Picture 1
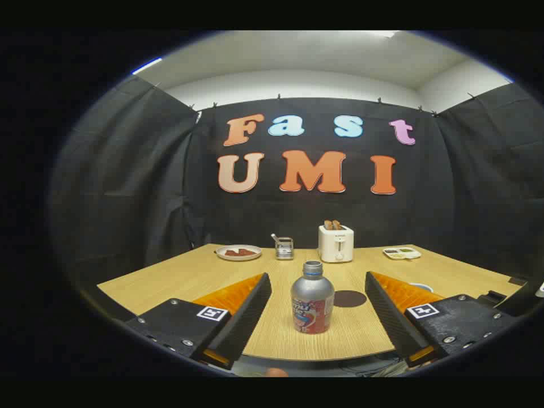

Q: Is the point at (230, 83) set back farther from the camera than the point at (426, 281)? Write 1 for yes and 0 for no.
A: 1
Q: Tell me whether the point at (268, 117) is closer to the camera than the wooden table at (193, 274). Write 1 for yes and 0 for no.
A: 0
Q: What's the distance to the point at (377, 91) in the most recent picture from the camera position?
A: roughly 106 cm
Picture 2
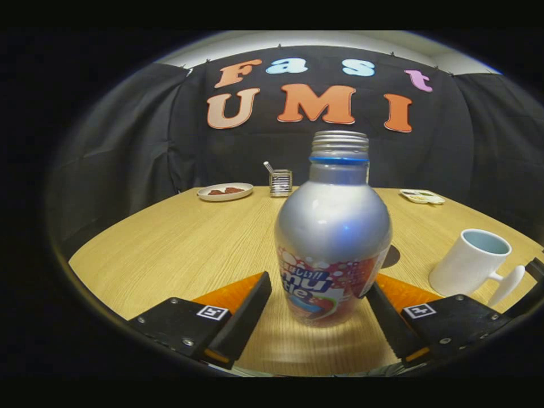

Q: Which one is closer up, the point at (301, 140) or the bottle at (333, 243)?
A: the bottle at (333, 243)
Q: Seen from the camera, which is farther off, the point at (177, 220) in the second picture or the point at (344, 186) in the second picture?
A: the point at (177, 220) in the second picture
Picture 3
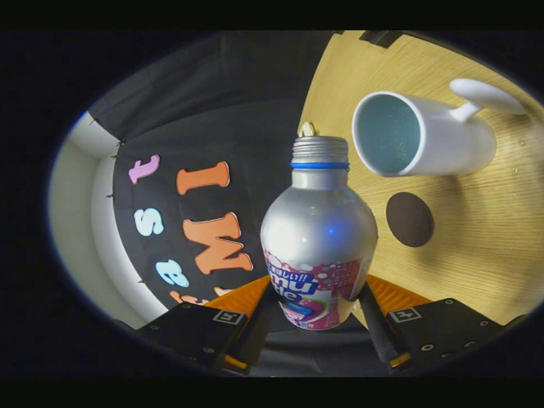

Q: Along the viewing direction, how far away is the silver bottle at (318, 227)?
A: roughly 8 cm
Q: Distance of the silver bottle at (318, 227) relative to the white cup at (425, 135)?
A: roughly 7 cm
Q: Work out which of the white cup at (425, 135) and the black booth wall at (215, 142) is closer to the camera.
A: the white cup
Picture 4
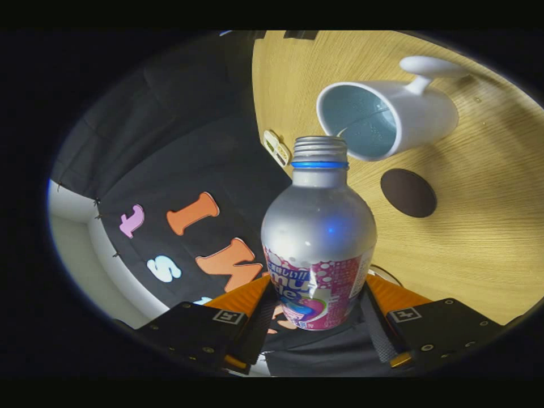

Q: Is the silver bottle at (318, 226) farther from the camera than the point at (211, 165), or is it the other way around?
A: the point at (211, 165)
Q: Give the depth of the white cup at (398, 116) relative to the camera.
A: roughly 6 cm
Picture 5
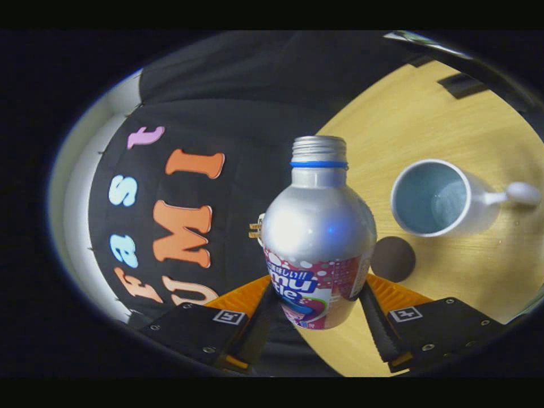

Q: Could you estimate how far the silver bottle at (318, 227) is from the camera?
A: roughly 8 cm
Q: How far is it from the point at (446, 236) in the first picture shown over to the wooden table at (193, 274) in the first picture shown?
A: roughly 124 cm
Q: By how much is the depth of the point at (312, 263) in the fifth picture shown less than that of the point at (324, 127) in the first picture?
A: 80 cm
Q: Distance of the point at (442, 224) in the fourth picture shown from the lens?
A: roughly 14 cm
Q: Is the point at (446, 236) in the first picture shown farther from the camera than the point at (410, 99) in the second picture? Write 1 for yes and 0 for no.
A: 1
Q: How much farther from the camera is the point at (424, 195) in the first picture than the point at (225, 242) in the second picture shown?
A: 43 cm
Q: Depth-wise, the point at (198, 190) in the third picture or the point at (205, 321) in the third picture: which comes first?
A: the point at (205, 321) in the third picture
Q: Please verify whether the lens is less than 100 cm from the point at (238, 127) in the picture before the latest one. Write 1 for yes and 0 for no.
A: 1
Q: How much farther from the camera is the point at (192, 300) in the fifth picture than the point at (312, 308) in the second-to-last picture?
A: 57 cm
